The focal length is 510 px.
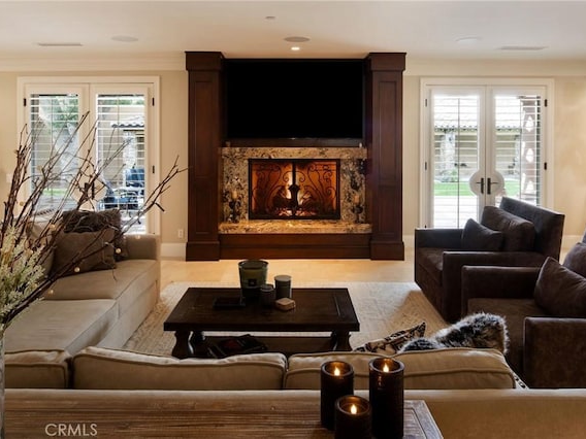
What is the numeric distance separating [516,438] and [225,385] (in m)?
0.73

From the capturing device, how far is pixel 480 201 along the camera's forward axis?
284 inches

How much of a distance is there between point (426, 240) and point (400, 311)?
0.94 m

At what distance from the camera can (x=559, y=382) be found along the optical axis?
8.22 feet

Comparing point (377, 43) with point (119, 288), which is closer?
point (119, 288)

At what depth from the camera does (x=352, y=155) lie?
6.91 meters

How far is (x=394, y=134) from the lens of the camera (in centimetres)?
671

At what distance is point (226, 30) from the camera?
18.0ft

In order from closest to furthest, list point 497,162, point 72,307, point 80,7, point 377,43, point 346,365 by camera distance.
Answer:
point 346,365
point 72,307
point 80,7
point 377,43
point 497,162

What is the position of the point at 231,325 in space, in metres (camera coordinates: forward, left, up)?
(2.93, 0.35, -0.60)

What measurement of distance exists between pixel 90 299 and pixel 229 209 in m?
3.82

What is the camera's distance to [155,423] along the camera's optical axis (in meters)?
1.14

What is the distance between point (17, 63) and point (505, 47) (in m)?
6.35

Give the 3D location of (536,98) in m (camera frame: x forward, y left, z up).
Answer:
(7.19, -3.42, 1.70)

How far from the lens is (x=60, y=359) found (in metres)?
1.43

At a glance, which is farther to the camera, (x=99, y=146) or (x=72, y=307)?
(x=99, y=146)

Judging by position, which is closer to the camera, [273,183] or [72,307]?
[72,307]

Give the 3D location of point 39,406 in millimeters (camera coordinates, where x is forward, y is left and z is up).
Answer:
(1211, 595, -440)

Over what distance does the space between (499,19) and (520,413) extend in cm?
475

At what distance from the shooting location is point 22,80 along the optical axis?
22.9ft

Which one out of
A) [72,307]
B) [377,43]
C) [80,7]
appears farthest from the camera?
[377,43]

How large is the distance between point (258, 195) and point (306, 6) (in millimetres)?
3106

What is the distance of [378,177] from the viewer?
22.1ft
